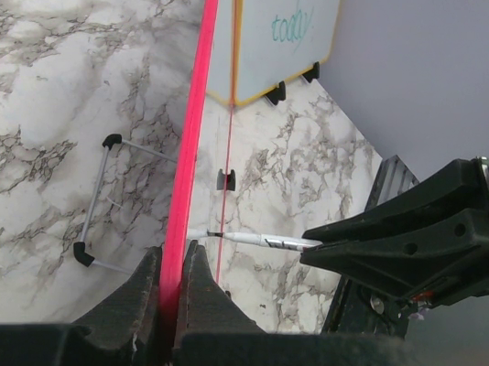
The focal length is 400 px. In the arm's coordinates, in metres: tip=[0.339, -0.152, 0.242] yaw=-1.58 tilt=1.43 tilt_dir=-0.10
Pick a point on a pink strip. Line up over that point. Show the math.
Pink strip: pixel (188, 150)
Where the gripper would land: (35, 350)
Error right in the image: about -0.011 m (as if seen from straight overhead; perspective puts the point's pixel right of the landing spot)
Error up in the image: about 0.025 m
Image right, in the arm's axes = (cos(yaw), sin(yaw)) = (cos(-1.58), sin(-1.58)) = (-0.009, -1.000)
Image up, in the arm's axes = (-sin(yaw), cos(yaw)) = (1.000, -0.009)
Move = error right * image right + error up * image up = -0.011 * (-0.009, -1.000) + 0.025 * (1.000, -0.009) = (0.025, 0.011) m
Goal = tip + move = (0.339, -0.152) + (0.025, 0.011) = (0.364, -0.141) m
Length of the move = sqrt(0.025^2 + 0.011^2) = 0.027 m
Already lined up (within 0.02 m)? 0.027 >= 0.02, so no
